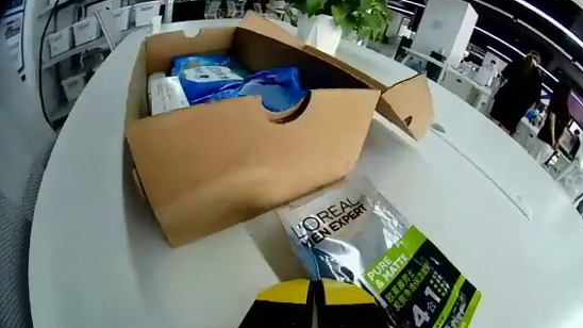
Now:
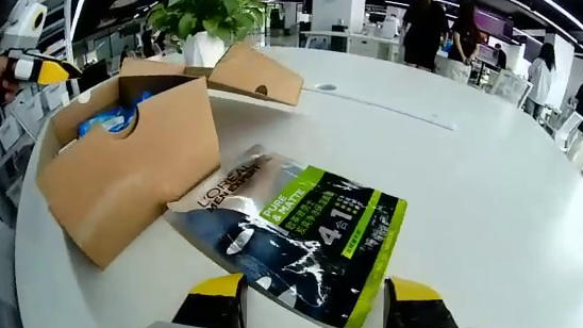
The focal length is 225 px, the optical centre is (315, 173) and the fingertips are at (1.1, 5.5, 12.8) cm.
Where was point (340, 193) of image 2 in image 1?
[435, 268]
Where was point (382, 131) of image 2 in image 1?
[478, 202]
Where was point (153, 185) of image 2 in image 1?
[272, 185]
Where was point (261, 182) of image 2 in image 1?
[367, 232]
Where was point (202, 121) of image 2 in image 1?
[354, 136]
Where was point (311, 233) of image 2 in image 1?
[405, 311]
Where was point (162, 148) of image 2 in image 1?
[307, 150]
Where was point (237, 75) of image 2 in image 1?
[402, 99]
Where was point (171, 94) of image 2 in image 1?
[347, 96]
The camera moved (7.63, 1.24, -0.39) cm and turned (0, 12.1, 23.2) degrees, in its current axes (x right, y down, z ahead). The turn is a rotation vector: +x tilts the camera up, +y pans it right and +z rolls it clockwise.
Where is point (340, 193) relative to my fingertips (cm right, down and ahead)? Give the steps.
Same point in image 1: (435, 268)
Lens distortion: too large to triangulate
Estimated depth ≈ 18.5 cm
Right of the camera = (x − centre x) × depth ÷ focal length = (340 − 315) × 18.5 ÷ 225 = 2.1 cm
Down from the camera = (y − centre y) × depth ÷ focal length = (193 − 173) × 18.5 ÷ 225 = 1.6 cm
From the fingertips = (right, down, depth) − fingertips = (2.1, 1.6, 18.5) − (1.1, 5.5, 12.8) = (1.0, -3.9, 5.7) cm
Between the fingers? no
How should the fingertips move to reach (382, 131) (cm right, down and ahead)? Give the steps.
Same point in image 1: (478, 202)
Lens distortion: too large to triangulate
Estimated depth ≈ 28.7 cm
Right of the camera ≈ 9.0 cm
Down from the camera ≈ -5.5 cm
From the fingertips = (right, down, depth) − fingertips = (9.0, -5.5, 28.7) − (1.1, 5.5, 12.8) = (7.9, -11.0, 15.9) cm
Between the fingers? no
